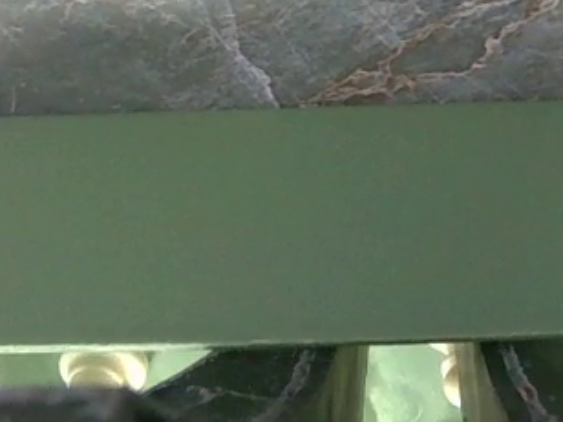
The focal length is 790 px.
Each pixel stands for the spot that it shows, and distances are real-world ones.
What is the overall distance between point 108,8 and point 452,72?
2.30 inches

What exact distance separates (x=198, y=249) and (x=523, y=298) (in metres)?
0.043

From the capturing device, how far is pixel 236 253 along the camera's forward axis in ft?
0.343

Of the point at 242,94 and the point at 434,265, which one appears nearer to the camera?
the point at 434,265

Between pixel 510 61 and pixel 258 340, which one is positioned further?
pixel 510 61

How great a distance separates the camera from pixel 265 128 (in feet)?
0.439

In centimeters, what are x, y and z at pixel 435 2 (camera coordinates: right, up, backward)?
(2.5, 3.4, -12.5)

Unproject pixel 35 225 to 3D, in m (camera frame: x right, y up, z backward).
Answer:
(-0.033, -0.002, -0.117)

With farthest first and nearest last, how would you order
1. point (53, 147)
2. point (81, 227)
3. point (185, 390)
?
point (53, 147), point (81, 227), point (185, 390)

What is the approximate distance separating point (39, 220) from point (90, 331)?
2.8 centimetres

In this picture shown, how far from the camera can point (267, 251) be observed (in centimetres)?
10.4

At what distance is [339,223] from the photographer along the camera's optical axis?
0.351ft

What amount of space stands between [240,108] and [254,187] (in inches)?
1.13

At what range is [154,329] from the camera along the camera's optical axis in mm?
94

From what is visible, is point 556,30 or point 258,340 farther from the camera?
point 556,30

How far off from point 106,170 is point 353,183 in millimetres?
39

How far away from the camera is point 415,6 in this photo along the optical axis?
0.126 meters

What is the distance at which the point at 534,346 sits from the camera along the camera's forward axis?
86mm

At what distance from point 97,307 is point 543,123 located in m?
0.073

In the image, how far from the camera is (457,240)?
100mm

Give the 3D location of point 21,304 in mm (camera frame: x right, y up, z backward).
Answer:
(-30, -11, -102)

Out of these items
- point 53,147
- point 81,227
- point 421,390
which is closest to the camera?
point 81,227

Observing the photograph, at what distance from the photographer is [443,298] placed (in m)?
0.091
